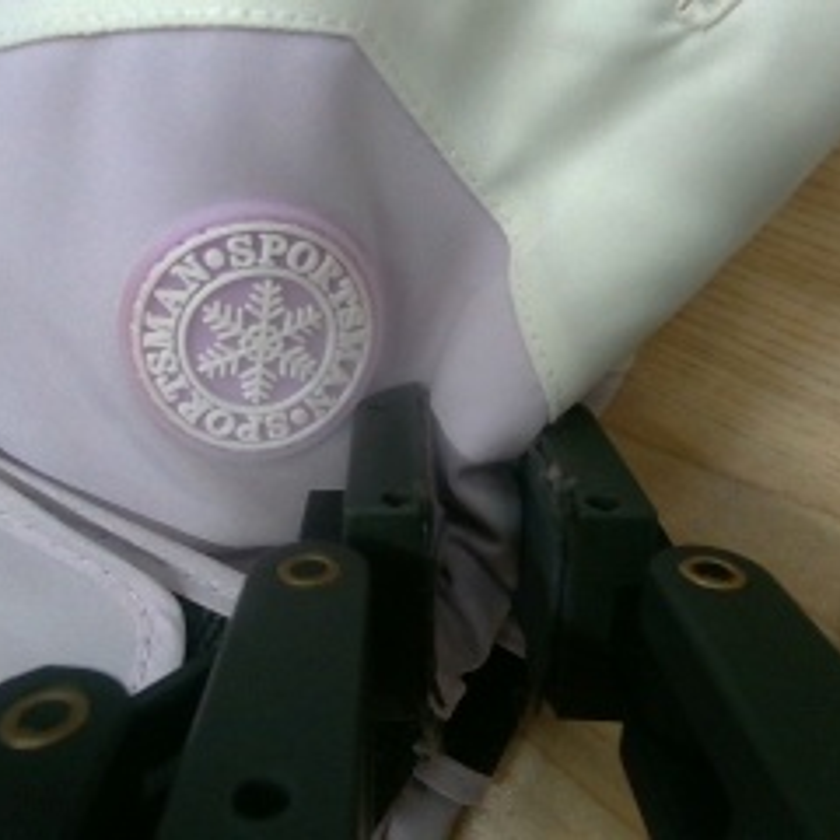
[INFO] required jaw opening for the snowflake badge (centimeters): 2.8
